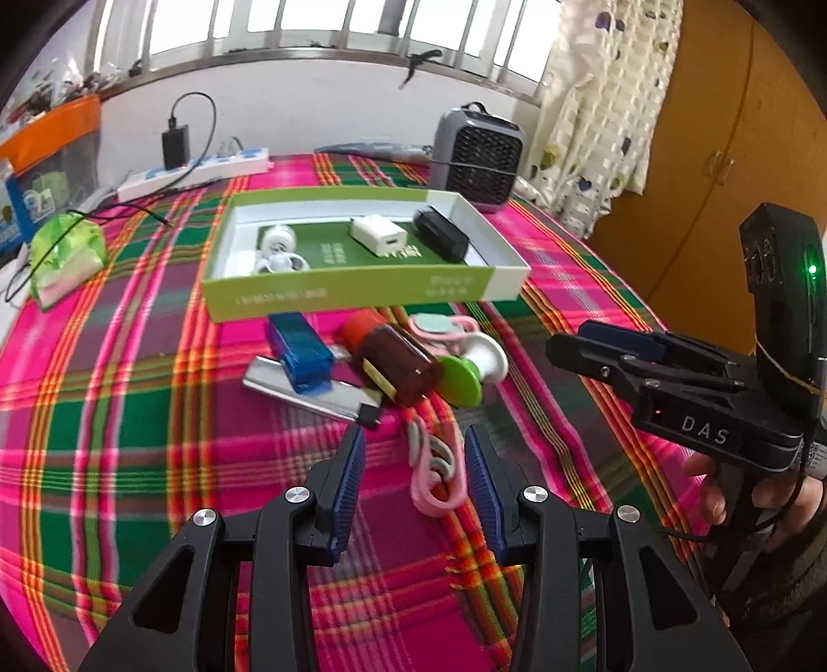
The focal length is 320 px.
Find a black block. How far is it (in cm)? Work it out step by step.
Location: (442, 233)
Edges: (430, 249), (452, 222)
Apparent size = √((452 - 430)² + (249 - 222)²) = 35 px
True size ≈ 3.2 cm
Distance from the camera = focal length × true size / apparent size = 320 × 3.2 / 35 = 29.3 cm
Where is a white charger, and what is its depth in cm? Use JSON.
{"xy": [380, 235], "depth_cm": 25.0}
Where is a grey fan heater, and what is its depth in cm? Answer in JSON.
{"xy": [478, 155], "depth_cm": 32.2}
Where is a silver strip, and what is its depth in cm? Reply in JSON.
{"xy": [305, 393], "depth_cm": 15.7}
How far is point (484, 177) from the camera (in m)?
0.343
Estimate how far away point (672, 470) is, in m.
0.171
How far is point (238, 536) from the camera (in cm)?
6.2
